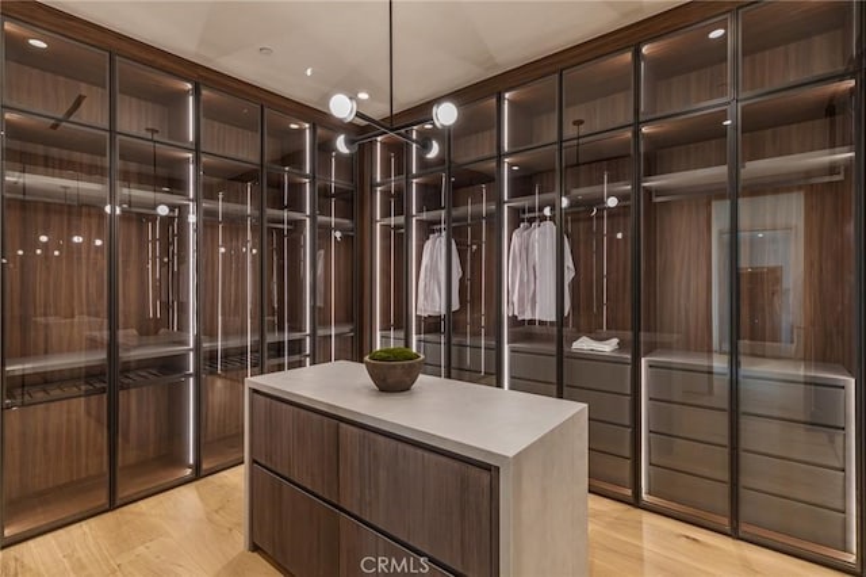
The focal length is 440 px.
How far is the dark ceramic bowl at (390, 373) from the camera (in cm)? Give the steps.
Edges: (363, 363), (423, 363)
True size ~ 26.9 cm
Size in the image = 423 - 363 = 60 px
Depth = focal length * true size / size in the image = 440 * 26.9 / 60 = 197.3 cm
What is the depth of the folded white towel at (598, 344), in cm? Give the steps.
Edges: (572, 343), (619, 346)
True size ~ 33.4 cm
Size in the image = sqrt((619 - 572)**2 + (346 - 343)**2) = 47 px
Depth = focal length * true size / size in the image = 440 * 33.4 / 47 = 312.7 cm
